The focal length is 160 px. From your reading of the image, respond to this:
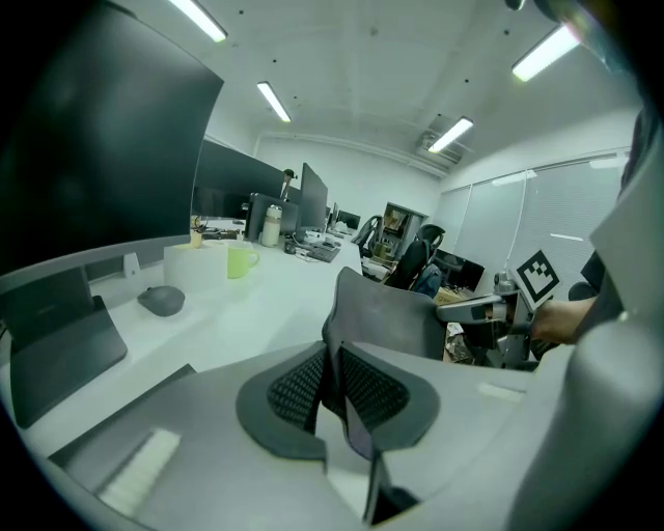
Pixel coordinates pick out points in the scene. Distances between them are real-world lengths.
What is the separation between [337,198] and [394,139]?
215.1 centimetres

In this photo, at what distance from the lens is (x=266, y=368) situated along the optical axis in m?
0.07

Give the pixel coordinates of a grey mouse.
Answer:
(160, 300)

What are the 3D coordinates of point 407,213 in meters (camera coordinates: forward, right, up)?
(3.901, 2.058, 1.399)

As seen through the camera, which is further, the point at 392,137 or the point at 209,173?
the point at 392,137

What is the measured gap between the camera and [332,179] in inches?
145.46

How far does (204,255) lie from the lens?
10.71 inches

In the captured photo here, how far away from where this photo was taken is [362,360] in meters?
0.08

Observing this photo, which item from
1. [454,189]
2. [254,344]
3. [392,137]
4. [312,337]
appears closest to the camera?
[254,344]

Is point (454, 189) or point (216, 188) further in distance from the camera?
point (454, 189)

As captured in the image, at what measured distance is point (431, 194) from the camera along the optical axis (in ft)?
11.58

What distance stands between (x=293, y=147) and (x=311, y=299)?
4.64 m

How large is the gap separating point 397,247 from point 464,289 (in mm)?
2637

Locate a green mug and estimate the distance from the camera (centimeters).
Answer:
[240, 259], 37.8 centimeters

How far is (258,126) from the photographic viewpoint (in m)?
3.16

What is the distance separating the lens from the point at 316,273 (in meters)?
0.59

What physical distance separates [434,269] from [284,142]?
467.3cm

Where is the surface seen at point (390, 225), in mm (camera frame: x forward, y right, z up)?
(4112, 1636, 1079)

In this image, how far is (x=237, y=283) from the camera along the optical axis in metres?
0.36
